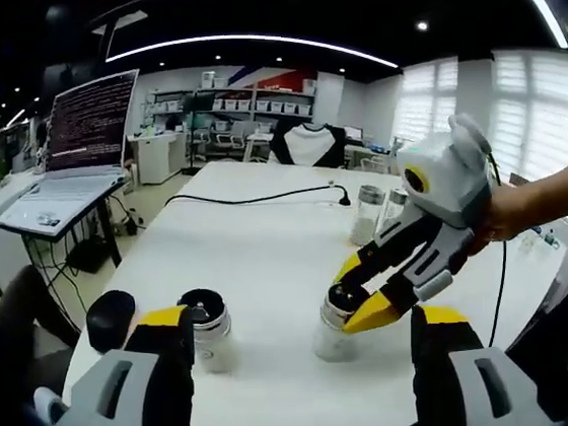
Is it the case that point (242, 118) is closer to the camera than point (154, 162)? No
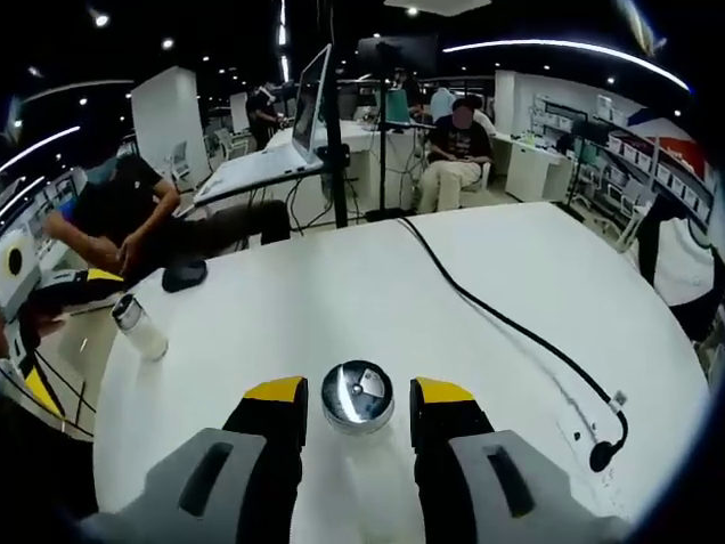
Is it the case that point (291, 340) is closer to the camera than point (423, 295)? Yes
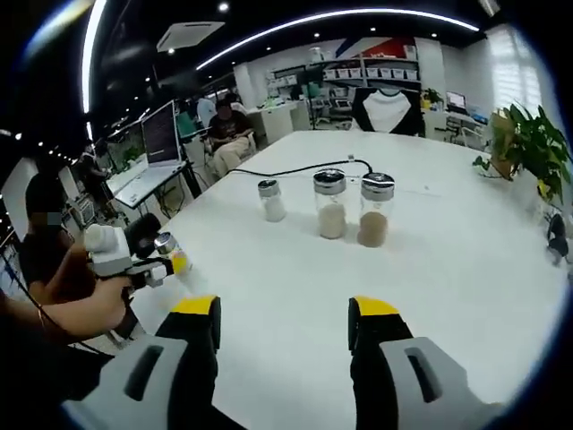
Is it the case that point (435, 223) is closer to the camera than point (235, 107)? Yes
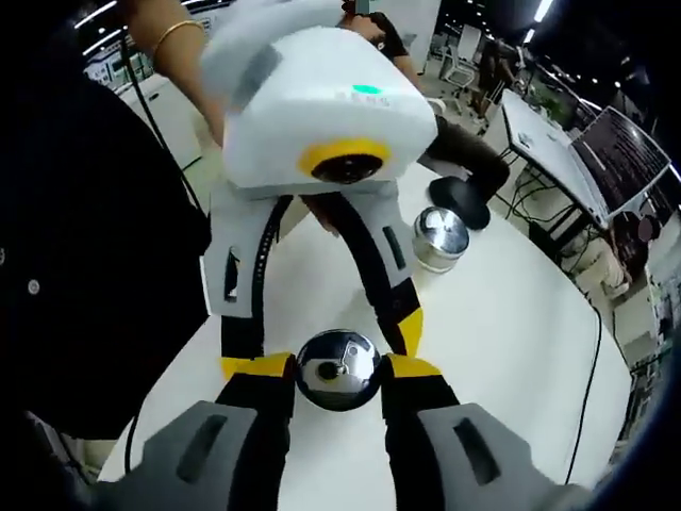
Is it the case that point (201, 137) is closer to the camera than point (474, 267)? No
